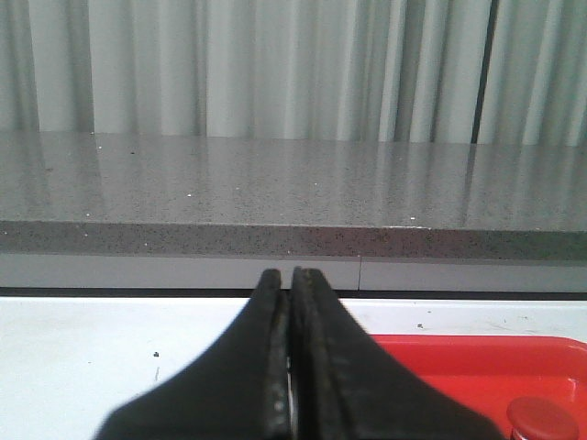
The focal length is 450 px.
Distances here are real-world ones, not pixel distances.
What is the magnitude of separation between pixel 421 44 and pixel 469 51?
117 mm

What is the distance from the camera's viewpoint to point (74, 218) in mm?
528

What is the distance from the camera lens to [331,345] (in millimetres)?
80

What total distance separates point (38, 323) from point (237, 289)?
21.9cm

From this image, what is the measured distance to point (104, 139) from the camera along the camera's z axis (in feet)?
3.490

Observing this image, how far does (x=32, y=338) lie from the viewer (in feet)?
1.515

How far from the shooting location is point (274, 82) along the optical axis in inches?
44.39

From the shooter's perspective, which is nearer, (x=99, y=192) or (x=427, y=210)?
(x=427, y=210)

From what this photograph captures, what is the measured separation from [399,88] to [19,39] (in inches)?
36.63

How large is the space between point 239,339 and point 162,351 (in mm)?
400

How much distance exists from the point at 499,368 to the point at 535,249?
187 mm

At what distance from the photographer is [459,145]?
1135 millimetres

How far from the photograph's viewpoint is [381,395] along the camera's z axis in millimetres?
64

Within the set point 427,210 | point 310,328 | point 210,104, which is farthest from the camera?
point 210,104

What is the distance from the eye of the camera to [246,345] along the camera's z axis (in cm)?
8.1

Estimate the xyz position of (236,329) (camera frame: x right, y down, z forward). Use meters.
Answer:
(-0.011, 0.026, 0.088)

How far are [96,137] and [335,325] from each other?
1126 millimetres

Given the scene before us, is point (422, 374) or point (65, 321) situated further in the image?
point (65, 321)

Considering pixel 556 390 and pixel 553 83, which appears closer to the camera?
pixel 556 390

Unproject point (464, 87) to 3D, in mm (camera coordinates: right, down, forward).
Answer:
(428, -281, 1136)

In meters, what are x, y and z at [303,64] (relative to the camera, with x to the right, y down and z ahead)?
(0.022, -0.331, 1.104)

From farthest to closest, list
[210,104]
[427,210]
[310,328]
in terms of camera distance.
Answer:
[210,104]
[427,210]
[310,328]

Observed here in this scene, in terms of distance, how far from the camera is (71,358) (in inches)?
17.01
